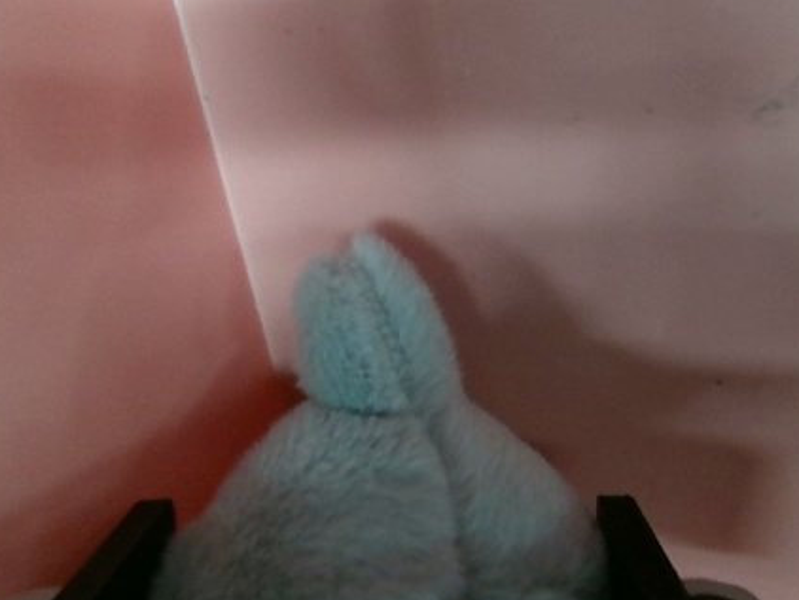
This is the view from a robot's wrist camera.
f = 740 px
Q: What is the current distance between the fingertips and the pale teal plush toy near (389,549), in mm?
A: Around 43 mm to the pale teal plush toy near (389,549).
